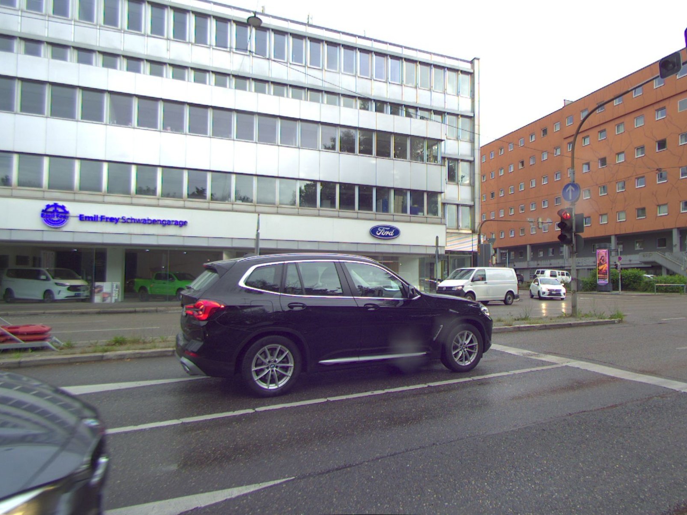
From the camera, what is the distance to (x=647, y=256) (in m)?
49.0

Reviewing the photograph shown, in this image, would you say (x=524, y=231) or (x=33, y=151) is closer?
(x=33, y=151)

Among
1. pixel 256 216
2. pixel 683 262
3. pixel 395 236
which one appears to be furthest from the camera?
pixel 683 262

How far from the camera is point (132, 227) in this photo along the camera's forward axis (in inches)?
896

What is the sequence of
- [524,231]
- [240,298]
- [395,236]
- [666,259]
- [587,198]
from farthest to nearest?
[524,231] → [587,198] → [666,259] → [395,236] → [240,298]

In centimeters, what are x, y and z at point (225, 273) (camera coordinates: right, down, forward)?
(-134, 17, 493)

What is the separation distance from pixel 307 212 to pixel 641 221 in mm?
49140

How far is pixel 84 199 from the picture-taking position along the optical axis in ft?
72.8

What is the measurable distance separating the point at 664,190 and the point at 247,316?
61493 millimetres

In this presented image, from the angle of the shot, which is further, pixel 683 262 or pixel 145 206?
pixel 683 262

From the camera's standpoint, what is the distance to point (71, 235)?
72.1 ft

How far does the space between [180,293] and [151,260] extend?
35.1 m

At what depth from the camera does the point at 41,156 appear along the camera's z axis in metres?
21.8

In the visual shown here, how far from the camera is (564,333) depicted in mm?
9534

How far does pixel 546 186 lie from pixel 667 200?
2052 cm

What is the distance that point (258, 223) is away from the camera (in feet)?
81.2

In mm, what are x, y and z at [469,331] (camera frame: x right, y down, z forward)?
(1895, 1071, 6196)

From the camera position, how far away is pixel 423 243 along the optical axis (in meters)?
28.0

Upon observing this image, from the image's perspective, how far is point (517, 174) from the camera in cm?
7533

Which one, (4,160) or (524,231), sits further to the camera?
(524,231)

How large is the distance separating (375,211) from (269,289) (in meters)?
22.4

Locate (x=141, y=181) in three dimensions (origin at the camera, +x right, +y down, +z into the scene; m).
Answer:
(-13.52, -4.93, 29.48)

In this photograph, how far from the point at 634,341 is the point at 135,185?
93.3 ft
